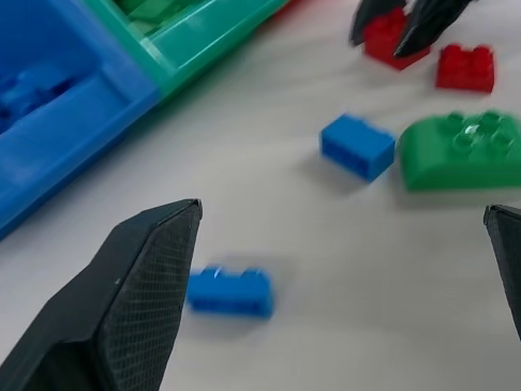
1. I'd like to know the width of the blue block @ 362,148.
Approximately 0.024 m.
2. The blue block @ 362,148: how long?
Approximately 0.036 m.
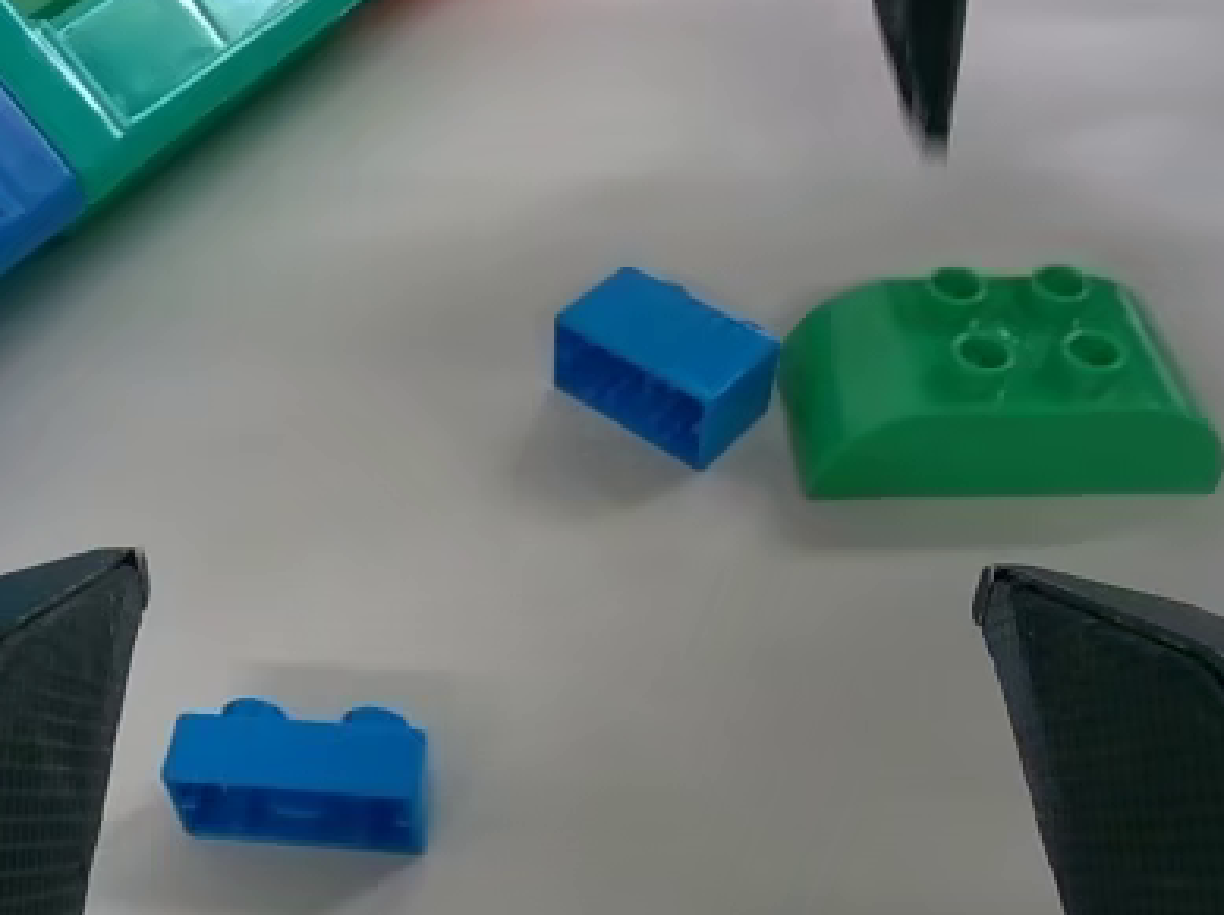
3. The green block @ 951,385: how long?
Approximately 0.058 m.
